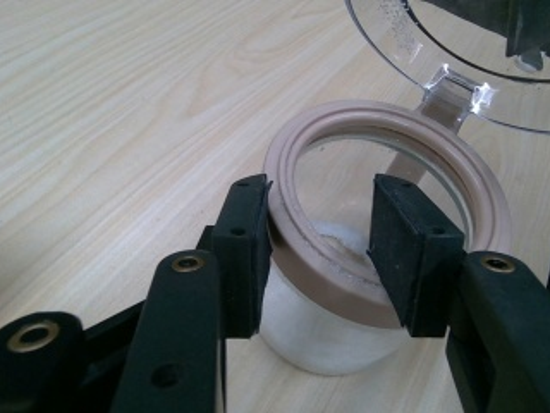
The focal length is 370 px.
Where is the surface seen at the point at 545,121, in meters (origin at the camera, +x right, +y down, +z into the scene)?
(0.092, -0.029, 0.121)

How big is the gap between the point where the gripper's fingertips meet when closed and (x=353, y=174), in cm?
14.0

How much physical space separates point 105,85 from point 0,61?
0.236 ft

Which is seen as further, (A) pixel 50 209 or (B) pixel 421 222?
(A) pixel 50 209

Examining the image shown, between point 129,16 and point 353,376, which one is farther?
point 129,16

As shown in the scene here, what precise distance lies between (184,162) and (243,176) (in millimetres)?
36

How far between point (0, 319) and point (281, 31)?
0.927 feet

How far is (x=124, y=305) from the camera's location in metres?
0.179

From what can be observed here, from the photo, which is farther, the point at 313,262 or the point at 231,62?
the point at 231,62

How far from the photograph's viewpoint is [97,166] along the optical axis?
22.2cm

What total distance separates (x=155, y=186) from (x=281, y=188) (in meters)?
0.138

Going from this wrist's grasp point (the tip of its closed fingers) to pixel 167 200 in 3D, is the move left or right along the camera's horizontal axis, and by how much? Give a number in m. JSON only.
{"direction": "left", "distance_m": 0.071}

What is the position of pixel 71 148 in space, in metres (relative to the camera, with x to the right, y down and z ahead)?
(-0.120, -0.034, 0.226)

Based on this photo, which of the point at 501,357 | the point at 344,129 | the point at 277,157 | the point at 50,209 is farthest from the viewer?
the point at 50,209

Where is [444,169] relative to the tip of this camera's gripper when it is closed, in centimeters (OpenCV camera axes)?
(4.6, -0.8, 1.4)

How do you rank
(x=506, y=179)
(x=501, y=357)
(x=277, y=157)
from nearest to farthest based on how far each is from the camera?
(x=501, y=357), (x=277, y=157), (x=506, y=179)

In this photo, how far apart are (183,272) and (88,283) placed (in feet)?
0.443

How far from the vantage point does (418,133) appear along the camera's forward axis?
12.3 centimetres

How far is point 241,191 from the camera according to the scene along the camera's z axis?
97mm

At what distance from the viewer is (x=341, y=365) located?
0.518 feet

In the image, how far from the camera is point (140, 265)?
0.190 m

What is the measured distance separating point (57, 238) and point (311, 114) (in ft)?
0.488

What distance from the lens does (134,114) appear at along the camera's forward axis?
0.813 ft

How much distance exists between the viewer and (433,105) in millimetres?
133

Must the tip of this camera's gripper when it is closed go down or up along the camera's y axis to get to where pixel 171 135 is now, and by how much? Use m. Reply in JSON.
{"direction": "up", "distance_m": 0.041}

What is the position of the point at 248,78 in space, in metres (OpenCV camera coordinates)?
(-0.020, -0.096, 0.282)

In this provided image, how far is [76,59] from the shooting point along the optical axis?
0.891 feet
